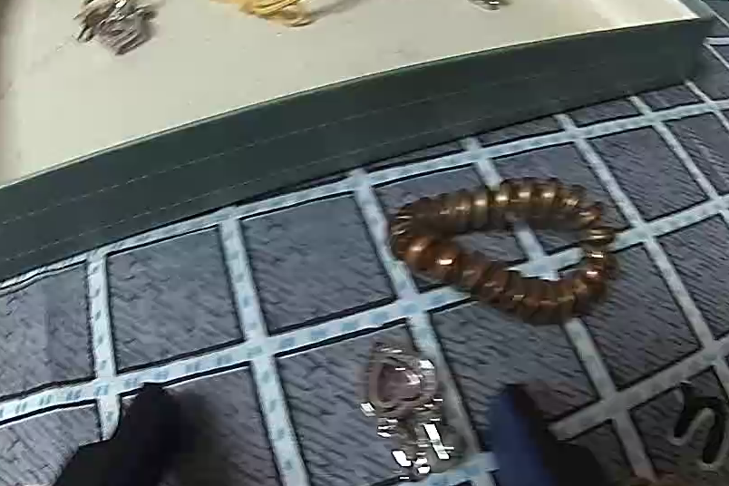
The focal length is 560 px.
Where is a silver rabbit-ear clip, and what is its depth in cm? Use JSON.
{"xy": [403, 402], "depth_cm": 12.3}
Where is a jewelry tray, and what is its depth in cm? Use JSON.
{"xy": [41, 148], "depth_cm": 16.9}
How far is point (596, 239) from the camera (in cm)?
13.3
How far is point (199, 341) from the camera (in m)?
0.134
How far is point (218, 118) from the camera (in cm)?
12.8
